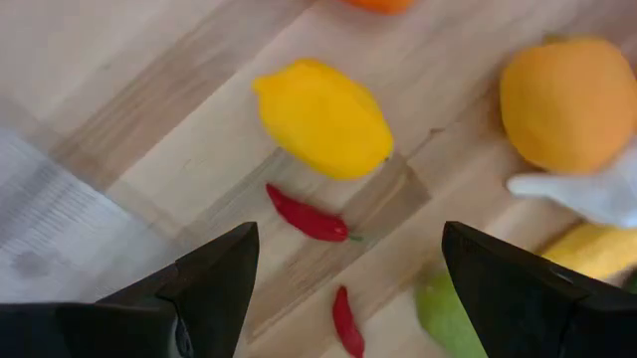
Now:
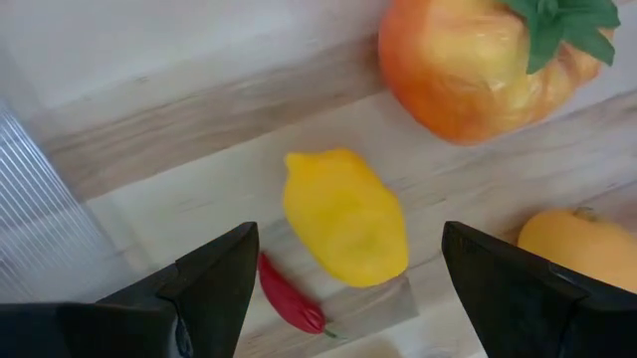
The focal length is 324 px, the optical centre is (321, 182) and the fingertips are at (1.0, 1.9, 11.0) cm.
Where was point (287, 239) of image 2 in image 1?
[287, 164]
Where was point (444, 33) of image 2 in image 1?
out of view
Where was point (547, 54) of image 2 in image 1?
out of view
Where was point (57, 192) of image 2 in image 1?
[82, 191]
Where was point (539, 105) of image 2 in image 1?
out of view
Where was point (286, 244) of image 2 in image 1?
[288, 170]
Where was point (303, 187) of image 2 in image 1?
[275, 101]
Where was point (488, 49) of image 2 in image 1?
out of view
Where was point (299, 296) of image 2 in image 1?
[318, 214]
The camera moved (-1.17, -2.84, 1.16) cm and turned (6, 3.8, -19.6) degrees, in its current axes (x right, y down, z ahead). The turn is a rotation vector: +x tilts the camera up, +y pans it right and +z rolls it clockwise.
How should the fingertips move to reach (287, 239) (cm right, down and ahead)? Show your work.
In image 1: (287, 164)
Lens distortion: small
Without the rotation = (287, 164) rotated by (-6, -3.8, 19.6) degrees = (268, 183)
Parallax in y = 183 − 239 = -56 px
Pixels from centre = 183 − 182 = 1 px
Depth = (focal length × move down − pixels from centre × move ahead) ÷ parallax = (324 × (-2.84) − 1 × 1.16) ÷ (-56) = (-920.16 − 1.16) ÷ (-56) = -921.32 ÷ (-56) = 16.5 cm
Right of the camera = (x − centre x) × depth ÷ focal length = (287 − 321) × 16.5 ÷ 324 = -1.7 cm
Down from the camera = (y − centre y) × depth ÷ focal length = (239 − 182) × 16.5 ÷ 324 = 2.9 cm
Offset = (right, down, depth) − fingertips = (-1.7, 2.9, 16.5) − (1.0, 1.9, 11.0) = (-2.7, 1.0, 5.5) cm
Between the fingers? no
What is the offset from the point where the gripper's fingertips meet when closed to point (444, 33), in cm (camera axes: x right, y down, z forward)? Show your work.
In image 1: out of view, so can't triangulate
Estimated depth ≈ 10.1 cm
Right of the camera = (x − centre x) × depth ÷ focal length = (444 − 321) × 10.1 ÷ 324 = 3.8 cm
Down from the camera = (y − centre y) × depth ÷ focal length = (33 − 182) × 10.1 ÷ 324 = -4.6 cm
Offset = (right, down, depth) − fingertips = (3.8, -4.6, 10.1) − (1.0, 1.9, 11.0) = (2.8, -6.5, -0.9) cm
Between the fingers? no
